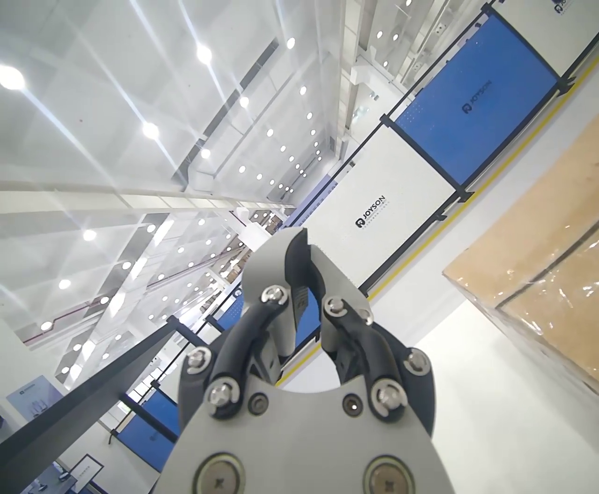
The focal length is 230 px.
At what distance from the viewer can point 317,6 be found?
8105mm

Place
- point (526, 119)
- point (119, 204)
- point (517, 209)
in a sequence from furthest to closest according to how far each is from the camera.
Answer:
point (119, 204)
point (526, 119)
point (517, 209)

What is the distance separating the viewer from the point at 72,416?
1.125ft

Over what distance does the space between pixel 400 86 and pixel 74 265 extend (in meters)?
16.24

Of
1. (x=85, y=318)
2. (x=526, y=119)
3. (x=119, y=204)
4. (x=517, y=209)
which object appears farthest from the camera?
(x=85, y=318)

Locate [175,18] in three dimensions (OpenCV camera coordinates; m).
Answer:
(-3.565, -6.227, 5.533)

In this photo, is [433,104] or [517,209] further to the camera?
[433,104]

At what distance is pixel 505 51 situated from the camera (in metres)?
1.86

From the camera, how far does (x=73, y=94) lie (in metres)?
5.16

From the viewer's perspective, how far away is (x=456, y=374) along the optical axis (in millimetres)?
355

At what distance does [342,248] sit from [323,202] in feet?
1.70

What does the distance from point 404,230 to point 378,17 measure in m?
12.24

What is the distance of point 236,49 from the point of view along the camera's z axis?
755.7 cm

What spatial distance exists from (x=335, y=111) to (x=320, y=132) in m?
1.43

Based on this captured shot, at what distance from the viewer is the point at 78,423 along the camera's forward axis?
415 millimetres

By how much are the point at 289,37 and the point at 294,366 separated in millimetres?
11473

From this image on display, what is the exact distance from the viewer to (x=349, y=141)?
45.034ft

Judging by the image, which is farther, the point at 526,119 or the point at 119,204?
the point at 119,204

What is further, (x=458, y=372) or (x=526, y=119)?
(x=526, y=119)

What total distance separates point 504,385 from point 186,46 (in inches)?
377.38

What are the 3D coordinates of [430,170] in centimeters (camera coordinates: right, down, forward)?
(121.1, -74.7, 215.0)

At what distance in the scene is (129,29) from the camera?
5.02m

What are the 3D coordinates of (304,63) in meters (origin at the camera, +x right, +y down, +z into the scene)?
(-0.107, -8.646, 10.178)
